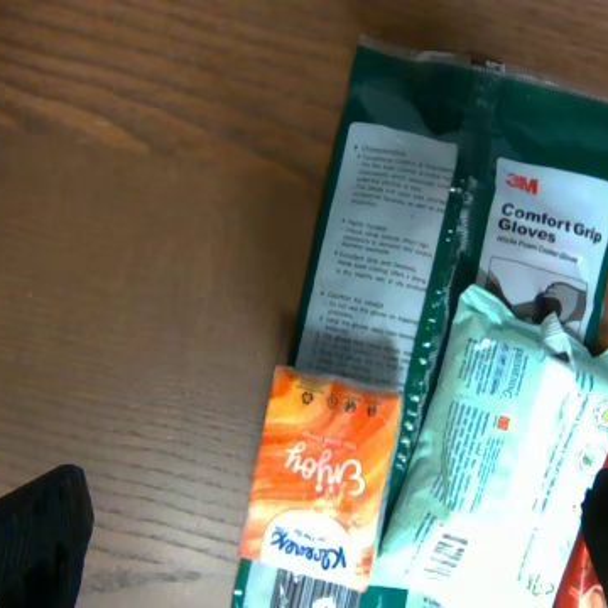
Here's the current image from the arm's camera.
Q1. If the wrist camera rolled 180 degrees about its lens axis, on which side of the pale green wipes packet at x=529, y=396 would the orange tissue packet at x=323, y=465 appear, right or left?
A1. right

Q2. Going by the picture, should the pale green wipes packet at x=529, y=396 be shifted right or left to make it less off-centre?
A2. left

